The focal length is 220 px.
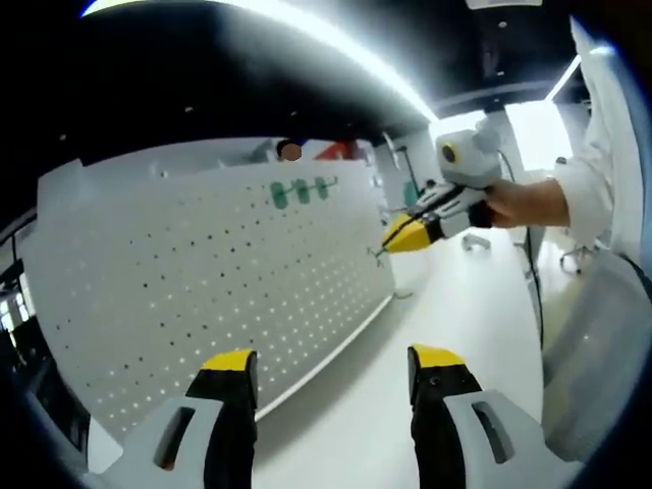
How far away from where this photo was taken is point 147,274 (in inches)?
7.24

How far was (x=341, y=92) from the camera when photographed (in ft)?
8.724

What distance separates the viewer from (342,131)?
3895 mm

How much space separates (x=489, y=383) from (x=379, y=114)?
14.656ft

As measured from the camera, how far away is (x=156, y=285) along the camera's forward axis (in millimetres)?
191

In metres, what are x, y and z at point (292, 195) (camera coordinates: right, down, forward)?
(-0.062, -0.092, 0.355)

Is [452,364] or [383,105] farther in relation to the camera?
[383,105]

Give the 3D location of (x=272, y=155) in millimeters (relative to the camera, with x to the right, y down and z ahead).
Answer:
(-747, -1227, 2572)

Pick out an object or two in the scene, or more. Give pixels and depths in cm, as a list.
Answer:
- white table (448,306): 43.0 cm
- white pegboard mounting plate (194,275): 22.9 cm

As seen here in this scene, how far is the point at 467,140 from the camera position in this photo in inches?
6.90

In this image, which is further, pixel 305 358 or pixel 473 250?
pixel 473 250

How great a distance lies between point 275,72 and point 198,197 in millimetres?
2599

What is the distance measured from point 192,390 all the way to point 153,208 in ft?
0.769

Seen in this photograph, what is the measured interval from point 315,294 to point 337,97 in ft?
11.278

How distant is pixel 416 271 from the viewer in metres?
0.692

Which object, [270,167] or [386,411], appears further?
[270,167]

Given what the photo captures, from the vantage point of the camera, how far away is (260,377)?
0.276m

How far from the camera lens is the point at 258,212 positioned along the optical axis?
30.5 centimetres
